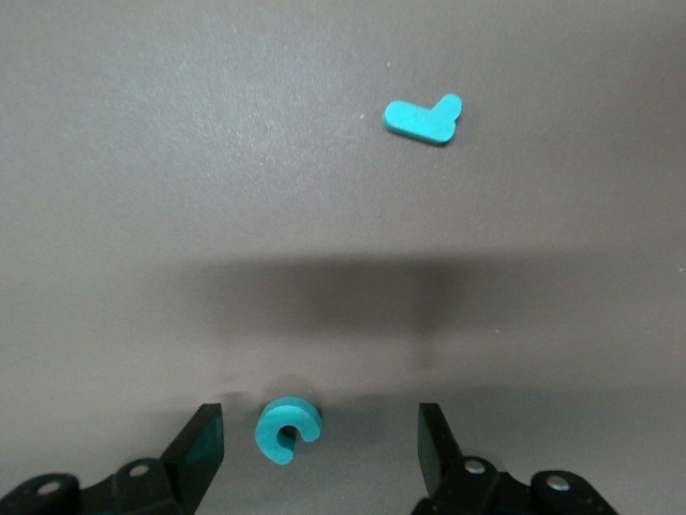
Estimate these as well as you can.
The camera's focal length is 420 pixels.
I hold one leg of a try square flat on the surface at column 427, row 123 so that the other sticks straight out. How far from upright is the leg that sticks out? 1°
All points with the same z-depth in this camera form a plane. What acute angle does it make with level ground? 9°
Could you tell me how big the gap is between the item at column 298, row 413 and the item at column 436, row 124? 10.6 centimeters
